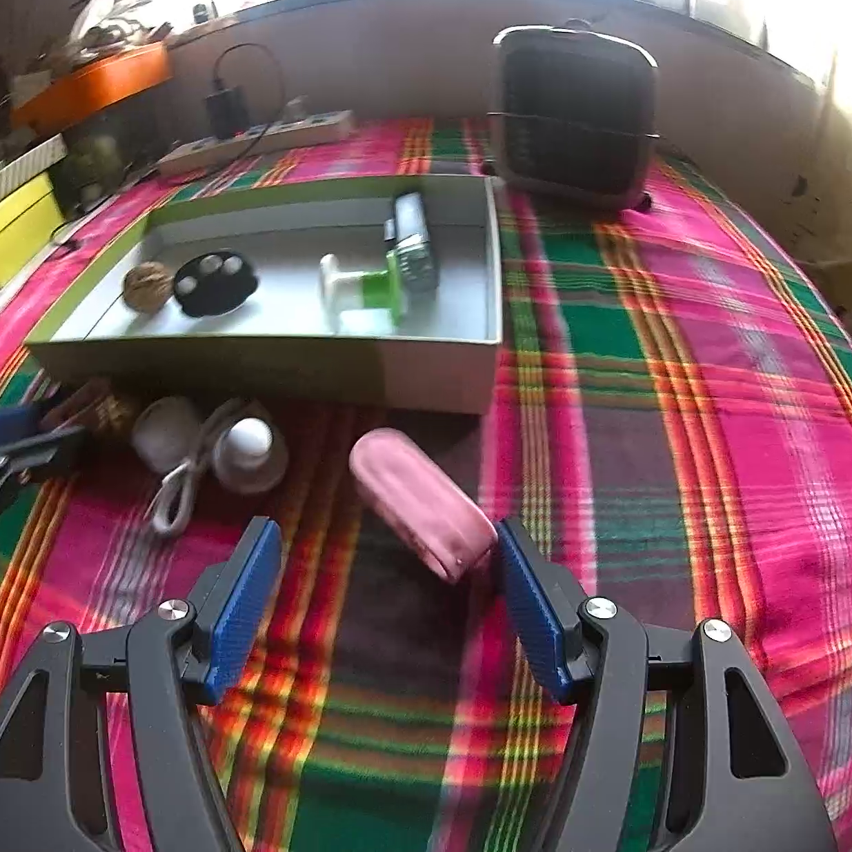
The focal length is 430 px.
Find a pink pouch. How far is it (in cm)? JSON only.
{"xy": [419, 501], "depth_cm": 11.3}
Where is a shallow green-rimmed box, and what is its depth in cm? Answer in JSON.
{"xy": [274, 370], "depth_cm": 14.9}
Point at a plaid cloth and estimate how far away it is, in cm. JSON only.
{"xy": [695, 439], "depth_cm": 13.4}
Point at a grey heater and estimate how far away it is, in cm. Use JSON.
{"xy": [578, 121], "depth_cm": 20.4}
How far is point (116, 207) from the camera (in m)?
0.41
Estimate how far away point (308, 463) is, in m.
0.15
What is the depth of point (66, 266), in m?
0.31
